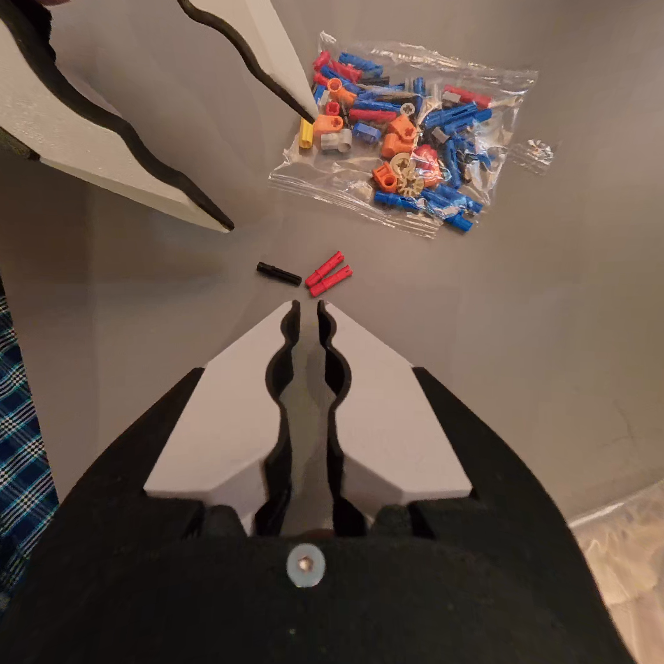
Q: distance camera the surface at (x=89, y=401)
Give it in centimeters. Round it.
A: 17 cm
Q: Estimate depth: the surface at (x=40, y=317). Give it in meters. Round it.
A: 0.18 m
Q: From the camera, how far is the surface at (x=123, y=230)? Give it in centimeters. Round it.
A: 18 cm
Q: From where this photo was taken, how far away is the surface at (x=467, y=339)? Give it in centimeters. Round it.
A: 17 cm
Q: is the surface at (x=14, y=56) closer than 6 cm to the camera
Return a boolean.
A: false
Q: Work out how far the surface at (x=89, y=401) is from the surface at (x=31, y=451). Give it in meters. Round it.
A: 0.06 m
